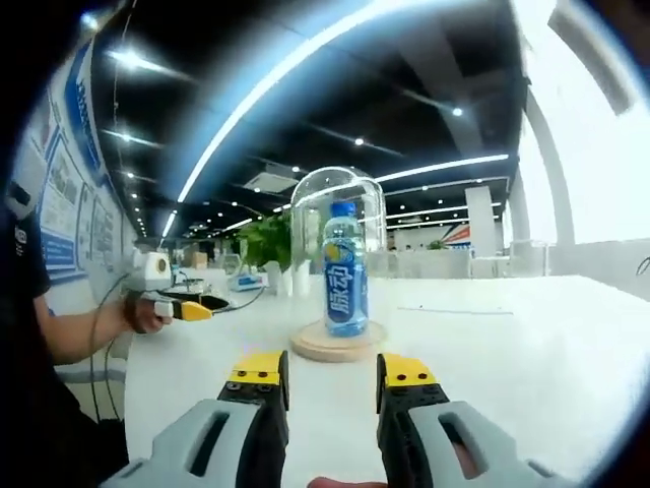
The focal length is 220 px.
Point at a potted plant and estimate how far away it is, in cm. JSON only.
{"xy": [267, 236], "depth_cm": 67.8}
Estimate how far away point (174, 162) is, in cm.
289.6
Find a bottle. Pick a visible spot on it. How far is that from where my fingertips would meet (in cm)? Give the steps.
Where the fingertips would meet: at (351, 338), depth ≈ 12.8 cm
Bottle: at (343, 253), depth ≈ 30.6 cm
Ahead = object depth - fingertip depth = 30.6 - 12.8 = 17.8 cm
Right of the fingertips ≈ 0.3 cm
Down from the fingertips ≈ -5.1 cm
Total distance = √(ahead² + right² + down²) = √(17.8² + 0.3² + (-5.1)²) = 18.5 cm
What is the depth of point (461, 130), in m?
2.626
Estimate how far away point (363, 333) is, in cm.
31.5
